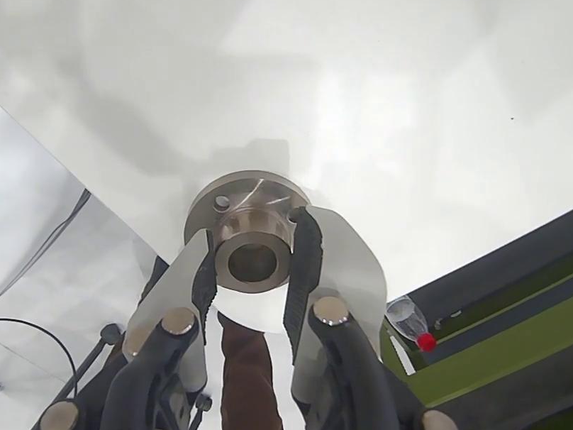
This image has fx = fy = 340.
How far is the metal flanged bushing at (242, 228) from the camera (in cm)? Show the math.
Actual size ~ 4.4 cm
Edge pixels: (227, 287), (257, 171)
Size in pixels = sqrt((257 - 227)**2 + (287 - 171)**2) = 120 px
Depth = focal length * actual size / size in pixels = 340 * 4.4 / 120 = 12.5 cm
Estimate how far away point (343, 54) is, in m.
0.109
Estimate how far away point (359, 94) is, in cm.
11.6
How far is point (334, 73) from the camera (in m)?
0.112
